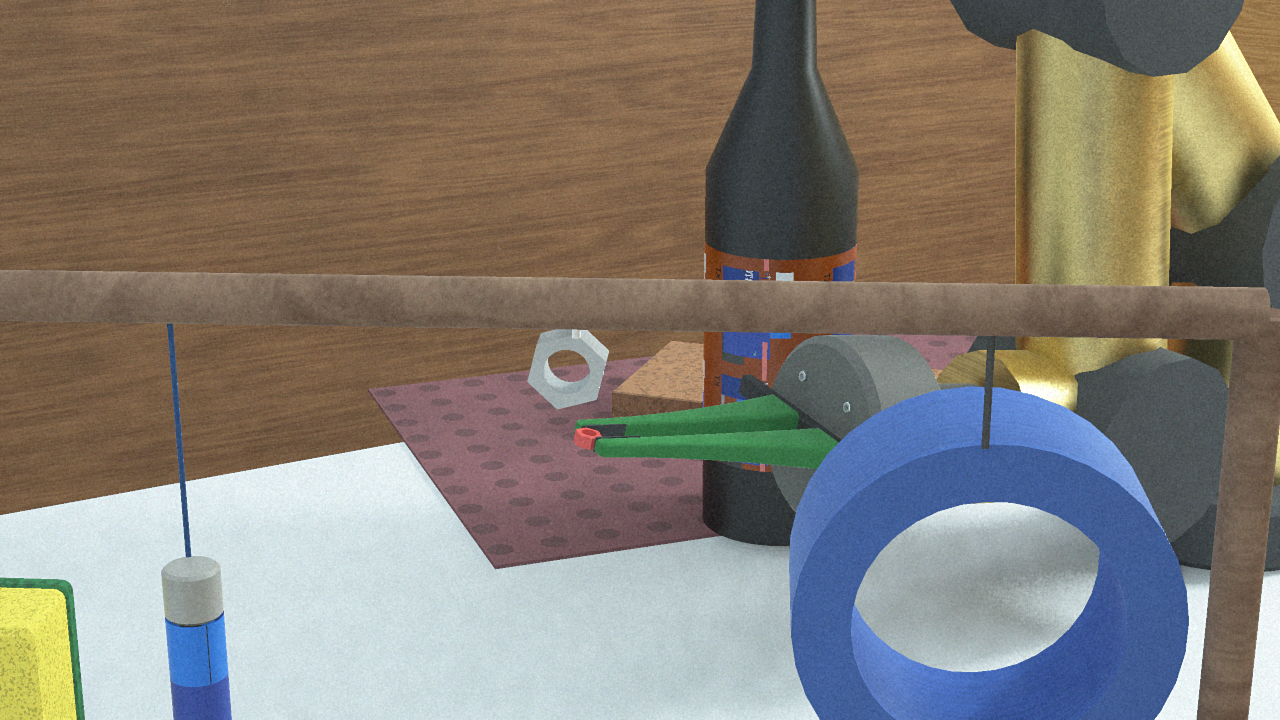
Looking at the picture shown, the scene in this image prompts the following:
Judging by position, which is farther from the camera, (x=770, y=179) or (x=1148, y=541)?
(x=770, y=179)

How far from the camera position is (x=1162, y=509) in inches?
35.09

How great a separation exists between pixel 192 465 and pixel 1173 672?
40.69 inches

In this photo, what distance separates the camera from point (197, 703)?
54.6cm

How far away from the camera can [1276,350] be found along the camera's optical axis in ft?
1.658

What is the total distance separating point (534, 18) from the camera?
149.1 centimetres

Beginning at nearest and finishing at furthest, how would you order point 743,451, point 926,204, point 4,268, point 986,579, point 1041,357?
point 743,451, point 1041,357, point 986,579, point 4,268, point 926,204

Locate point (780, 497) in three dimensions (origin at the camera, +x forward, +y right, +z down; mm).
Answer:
(981, 71, 69)

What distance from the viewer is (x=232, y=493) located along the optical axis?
106.3 centimetres

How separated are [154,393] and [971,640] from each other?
744 millimetres

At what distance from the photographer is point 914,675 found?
1.932ft

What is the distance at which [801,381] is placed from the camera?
846 mm

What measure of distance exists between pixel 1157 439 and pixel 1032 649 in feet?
0.361

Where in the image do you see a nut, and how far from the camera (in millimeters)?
[586,438], 775 millimeters

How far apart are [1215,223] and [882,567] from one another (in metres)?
0.231

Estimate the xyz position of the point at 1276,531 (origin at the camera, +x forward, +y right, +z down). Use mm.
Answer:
(953, 311, 84)

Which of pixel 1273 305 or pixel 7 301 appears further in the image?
pixel 1273 305

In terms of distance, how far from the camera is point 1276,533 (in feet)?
3.127
